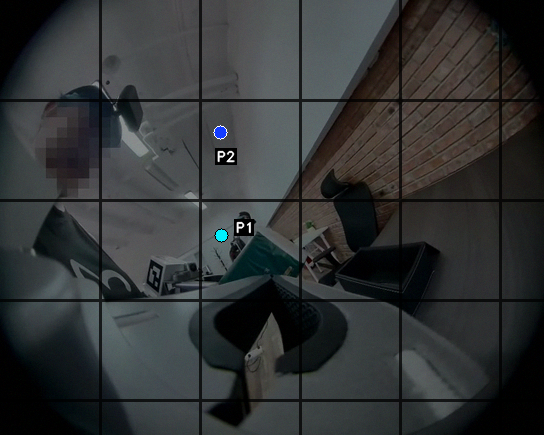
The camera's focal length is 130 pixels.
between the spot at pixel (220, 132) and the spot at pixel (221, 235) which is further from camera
The spot at pixel (221, 235)

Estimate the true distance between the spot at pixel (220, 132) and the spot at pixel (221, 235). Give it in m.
3.32 m

